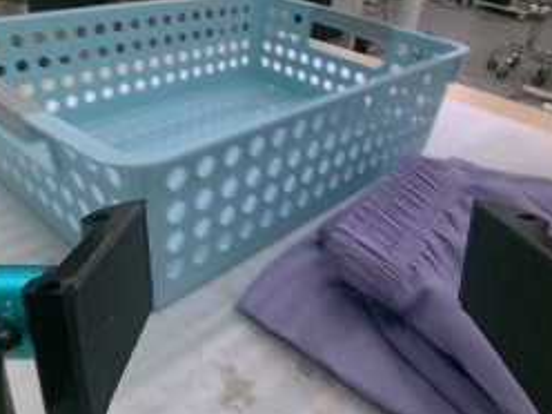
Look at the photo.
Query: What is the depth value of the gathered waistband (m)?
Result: 0.243
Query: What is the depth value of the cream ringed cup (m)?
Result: Cream ringed cup not visible
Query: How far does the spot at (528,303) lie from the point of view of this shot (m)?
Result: 0.086
